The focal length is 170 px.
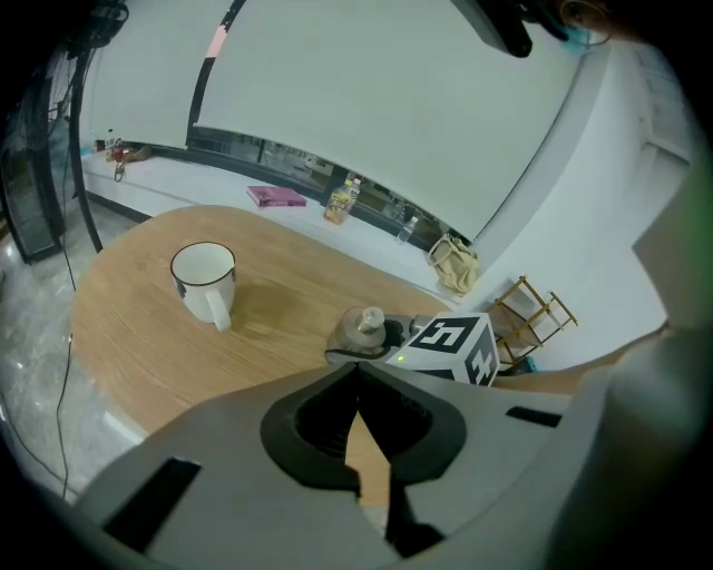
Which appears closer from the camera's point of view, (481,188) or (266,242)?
(266,242)

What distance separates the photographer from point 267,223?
1.414 feet

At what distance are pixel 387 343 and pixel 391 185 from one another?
77.5 centimetres

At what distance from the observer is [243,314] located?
0.764ft

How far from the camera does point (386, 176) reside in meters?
0.72

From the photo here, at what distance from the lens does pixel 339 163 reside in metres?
0.68

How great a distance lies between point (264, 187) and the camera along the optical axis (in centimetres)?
68.5

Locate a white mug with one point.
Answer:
[203,279]

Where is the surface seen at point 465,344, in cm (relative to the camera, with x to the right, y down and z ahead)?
(8.3, 4.6, 11.0)

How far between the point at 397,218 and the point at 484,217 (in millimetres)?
537

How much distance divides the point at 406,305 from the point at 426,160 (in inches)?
27.98

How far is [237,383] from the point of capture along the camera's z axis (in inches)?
6.59

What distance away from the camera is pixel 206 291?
0.472ft

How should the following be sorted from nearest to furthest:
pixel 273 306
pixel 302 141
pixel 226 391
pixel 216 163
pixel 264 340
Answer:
pixel 226 391 → pixel 264 340 → pixel 273 306 → pixel 302 141 → pixel 216 163

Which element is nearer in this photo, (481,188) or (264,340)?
(264,340)

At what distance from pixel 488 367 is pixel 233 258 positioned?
0.30 metres

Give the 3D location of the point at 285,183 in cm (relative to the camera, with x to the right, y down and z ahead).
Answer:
(-38.8, -56.1, 81.8)

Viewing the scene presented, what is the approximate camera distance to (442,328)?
0.15 m
